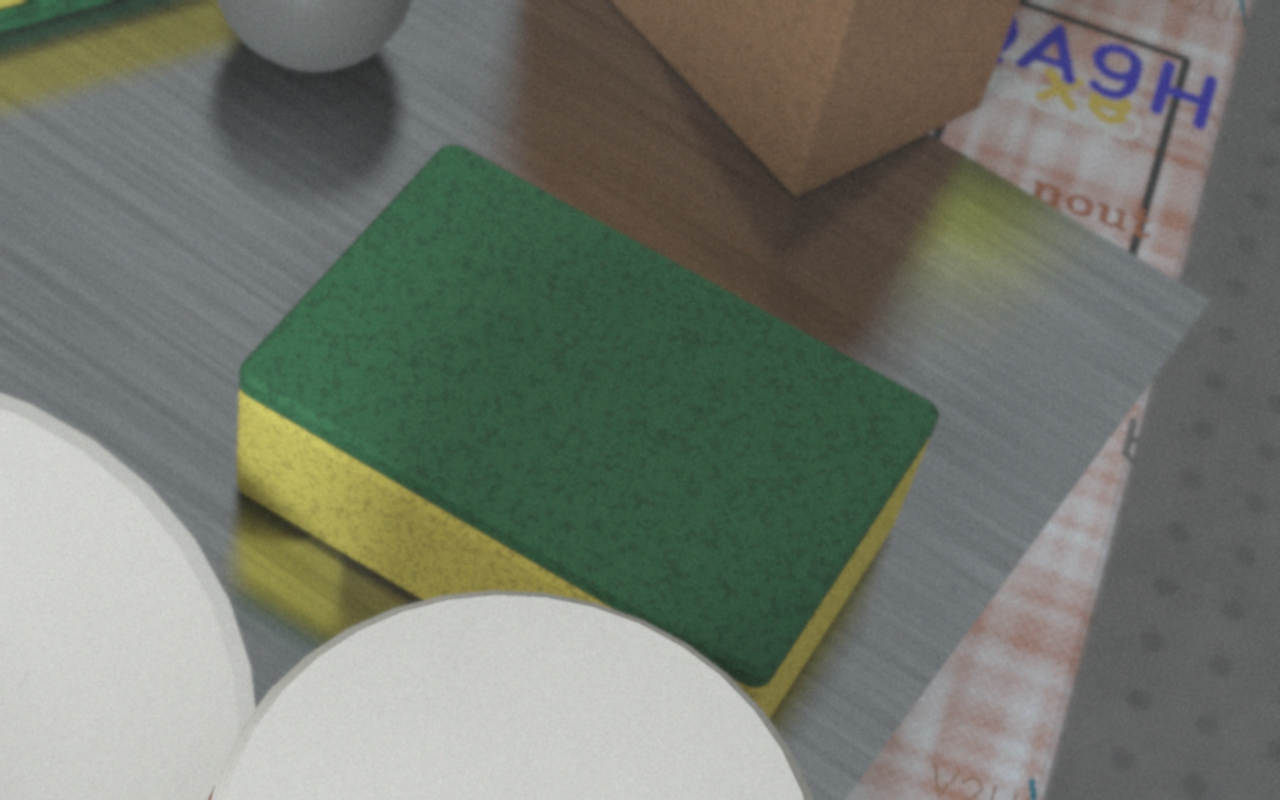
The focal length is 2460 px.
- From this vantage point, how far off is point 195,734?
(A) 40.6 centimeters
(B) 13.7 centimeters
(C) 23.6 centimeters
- A
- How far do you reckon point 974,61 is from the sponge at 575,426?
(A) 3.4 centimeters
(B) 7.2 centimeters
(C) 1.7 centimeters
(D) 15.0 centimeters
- D
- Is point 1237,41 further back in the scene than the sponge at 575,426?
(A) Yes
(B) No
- A
